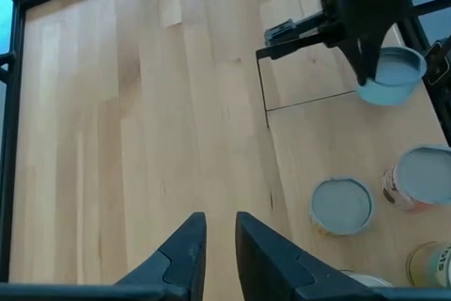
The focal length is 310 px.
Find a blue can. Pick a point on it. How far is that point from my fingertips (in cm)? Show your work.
Where the fingertips would meet: pixel (218, 225), depth ≈ 11.0 cm
Blue can: pixel (390, 77), depth ≈ 34.4 cm
Ahead = object depth − fingertip depth = 34.4 − 11.0 = 23.4 cm
Right of the fingertips ≈ 21.9 cm
Down from the fingertips ≈ -12.7 cm
Total distance = √(ahead² + right² + down²) = √(23.4² + 21.9² + (-12.7)²) = 34.5 cm
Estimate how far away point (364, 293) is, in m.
0.039
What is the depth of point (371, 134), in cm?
38.8
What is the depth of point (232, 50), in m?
0.533
